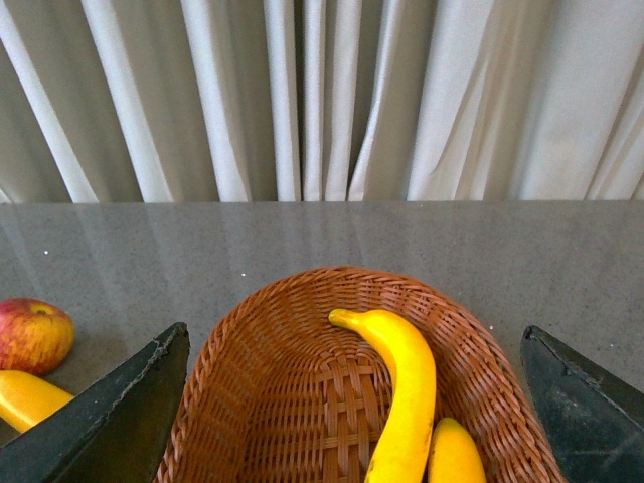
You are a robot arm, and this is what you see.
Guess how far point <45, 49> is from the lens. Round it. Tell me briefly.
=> Somewhere near 0.56 meters.
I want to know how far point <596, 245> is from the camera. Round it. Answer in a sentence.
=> Its depth is about 0.54 meters.
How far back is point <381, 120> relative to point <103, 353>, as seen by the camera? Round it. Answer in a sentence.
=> The gap is 0.19 meters.
